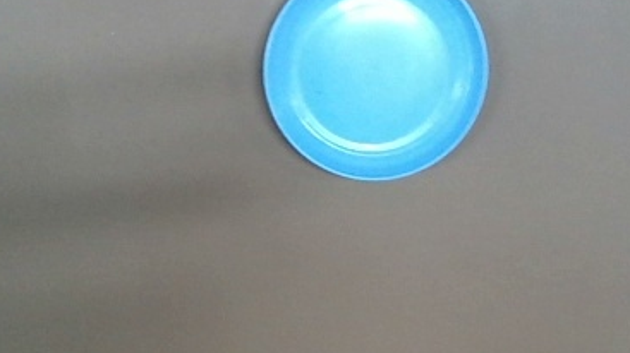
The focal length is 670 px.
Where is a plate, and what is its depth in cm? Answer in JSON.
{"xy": [375, 65], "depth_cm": 59.8}
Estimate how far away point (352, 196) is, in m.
0.634
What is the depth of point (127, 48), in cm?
59.2
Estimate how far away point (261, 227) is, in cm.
63.8
